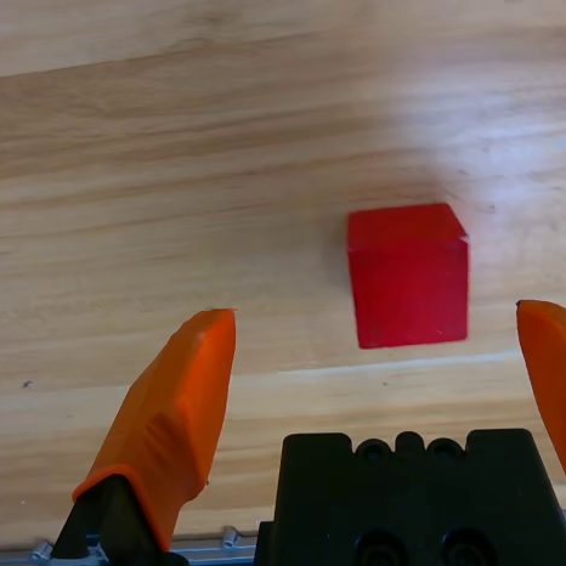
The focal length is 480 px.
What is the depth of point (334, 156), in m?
0.182
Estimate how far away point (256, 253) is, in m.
0.201
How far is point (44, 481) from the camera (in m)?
0.265
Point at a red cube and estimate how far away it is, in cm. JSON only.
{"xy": [409, 252], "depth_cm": 15.3}
